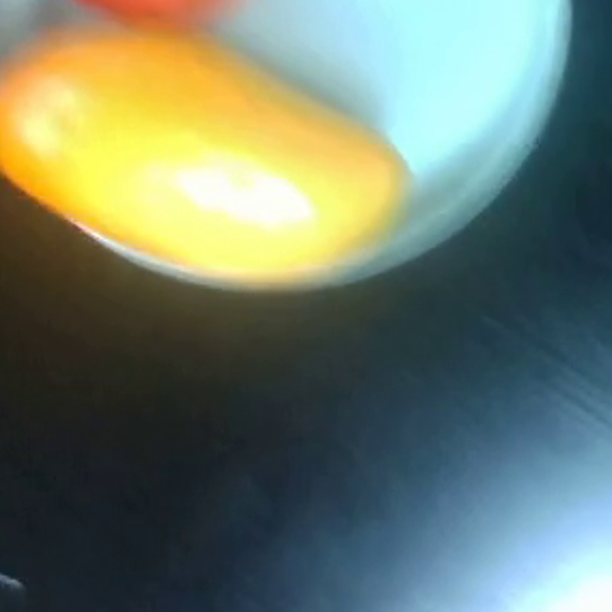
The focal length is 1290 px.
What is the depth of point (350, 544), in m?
0.366
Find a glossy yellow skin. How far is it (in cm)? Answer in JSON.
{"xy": [151, 136], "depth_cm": 34.0}
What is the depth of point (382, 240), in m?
0.378
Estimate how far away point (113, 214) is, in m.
0.343
